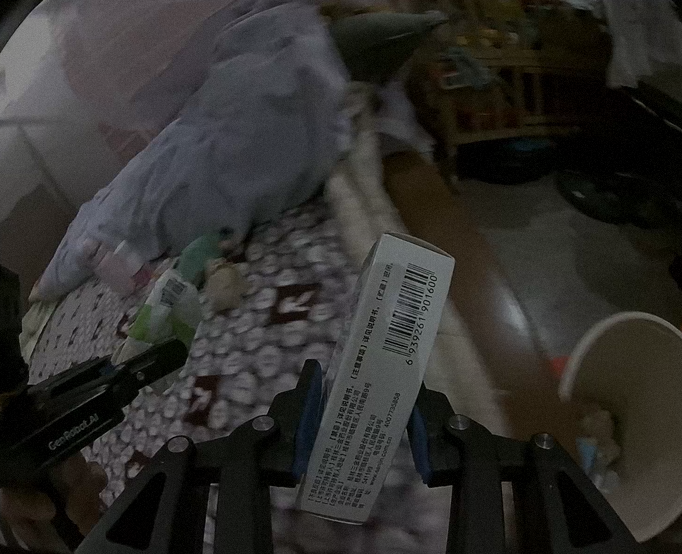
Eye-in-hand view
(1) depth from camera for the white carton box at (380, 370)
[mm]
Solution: 84
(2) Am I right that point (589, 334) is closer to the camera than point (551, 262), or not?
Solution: yes
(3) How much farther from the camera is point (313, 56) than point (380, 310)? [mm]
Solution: 162
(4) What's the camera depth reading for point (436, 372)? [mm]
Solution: 157
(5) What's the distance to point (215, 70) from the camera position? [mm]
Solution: 299
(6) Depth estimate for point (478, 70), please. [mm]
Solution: 631
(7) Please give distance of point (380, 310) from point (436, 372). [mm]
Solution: 95
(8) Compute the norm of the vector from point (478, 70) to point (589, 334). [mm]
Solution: 823
